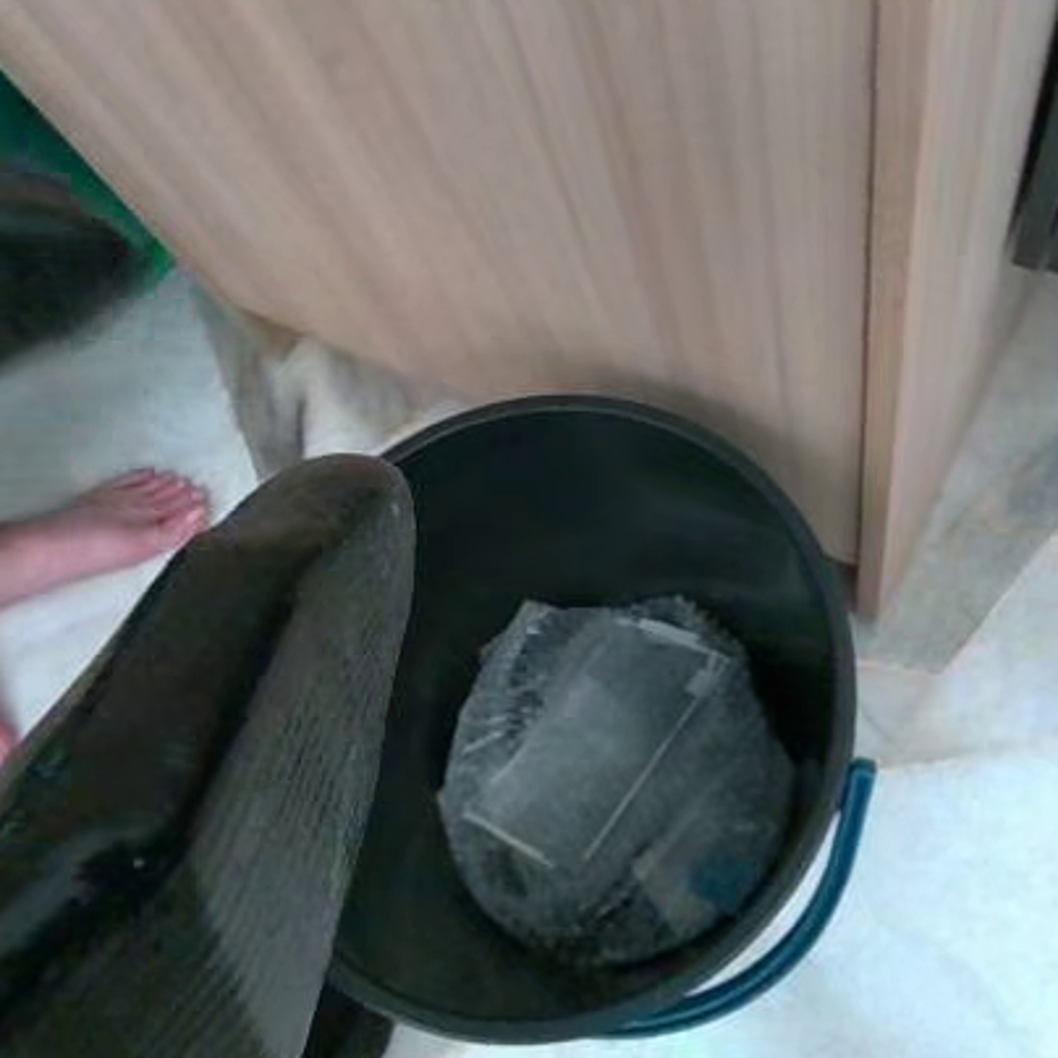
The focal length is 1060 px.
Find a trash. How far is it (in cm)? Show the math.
Location: (593, 768)
Edges: (449, 840), (760, 707)
Size in the image = √((760 − 449)² + (840 − 707)²) = 338 px
True size ≈ 19.0 cm
Depth = focal length × true size ÷ size in the image = 1060 × 19.0 ÷ 338 = 59.6 cm
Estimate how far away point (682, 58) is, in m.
0.345
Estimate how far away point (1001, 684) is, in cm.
68.1
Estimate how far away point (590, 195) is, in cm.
45.2
